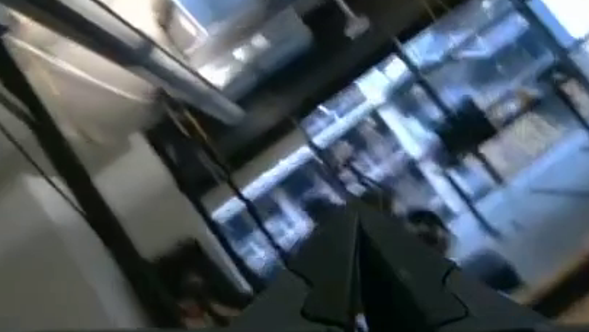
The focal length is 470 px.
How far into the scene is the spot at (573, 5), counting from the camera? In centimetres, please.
424.2cm.

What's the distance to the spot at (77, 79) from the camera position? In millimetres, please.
3547mm.

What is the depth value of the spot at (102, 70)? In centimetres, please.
364.8cm.

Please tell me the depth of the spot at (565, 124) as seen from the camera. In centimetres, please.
440.4cm.

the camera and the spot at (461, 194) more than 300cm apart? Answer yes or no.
Yes.

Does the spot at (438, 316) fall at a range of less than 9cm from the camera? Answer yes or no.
Yes.

